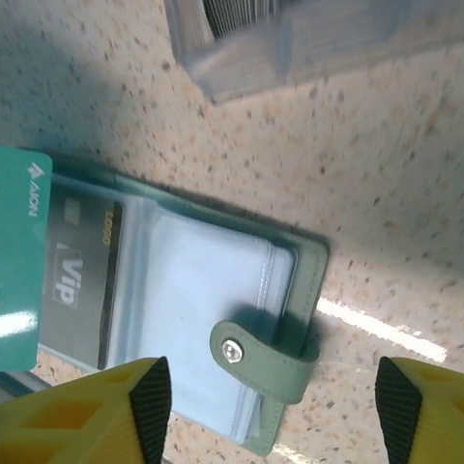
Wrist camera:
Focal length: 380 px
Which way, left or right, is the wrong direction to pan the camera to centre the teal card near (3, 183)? Right
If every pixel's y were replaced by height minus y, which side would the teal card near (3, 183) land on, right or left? Left
